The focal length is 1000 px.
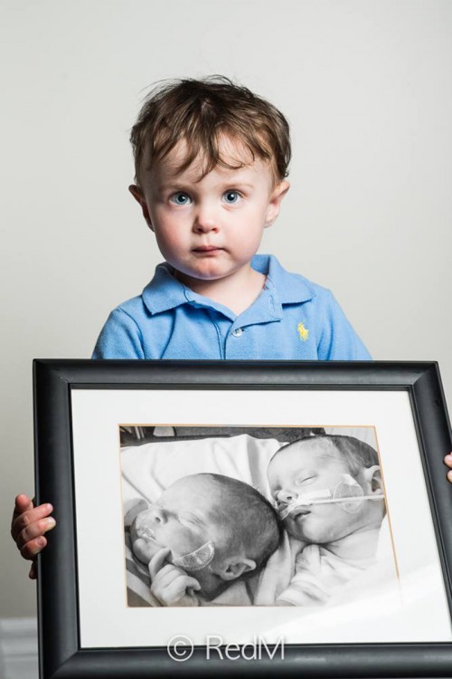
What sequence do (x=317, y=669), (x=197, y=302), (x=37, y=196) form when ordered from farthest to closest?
(x=37, y=196) → (x=197, y=302) → (x=317, y=669)

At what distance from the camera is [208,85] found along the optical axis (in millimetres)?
1367

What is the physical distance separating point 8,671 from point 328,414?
3.15 feet

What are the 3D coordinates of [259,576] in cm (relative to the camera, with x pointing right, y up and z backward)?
(3, -24, -102)

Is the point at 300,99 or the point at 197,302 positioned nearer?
the point at 197,302

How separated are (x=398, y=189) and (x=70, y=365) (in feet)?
3.47

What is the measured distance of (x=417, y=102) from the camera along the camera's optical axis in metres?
1.97

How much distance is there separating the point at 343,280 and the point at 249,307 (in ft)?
2.09

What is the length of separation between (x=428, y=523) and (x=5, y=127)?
1.16m

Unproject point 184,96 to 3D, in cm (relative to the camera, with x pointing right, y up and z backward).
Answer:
(-5, 32, -133)

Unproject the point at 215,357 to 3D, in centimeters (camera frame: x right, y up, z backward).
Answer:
(-1, -2, -130)

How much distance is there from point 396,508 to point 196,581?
23cm

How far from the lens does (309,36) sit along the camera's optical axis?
1959mm

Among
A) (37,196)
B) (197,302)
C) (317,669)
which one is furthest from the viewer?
(37,196)

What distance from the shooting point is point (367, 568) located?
1046mm

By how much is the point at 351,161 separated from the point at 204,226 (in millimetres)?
792

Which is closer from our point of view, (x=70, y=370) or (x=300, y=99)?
(x=70, y=370)

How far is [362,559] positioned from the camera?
41.4 inches

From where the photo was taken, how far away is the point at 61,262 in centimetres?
184

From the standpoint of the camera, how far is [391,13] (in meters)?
1.98

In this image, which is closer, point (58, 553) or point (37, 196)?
point (58, 553)

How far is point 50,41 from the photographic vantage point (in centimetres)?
187

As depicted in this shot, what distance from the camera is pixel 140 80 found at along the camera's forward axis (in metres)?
1.88
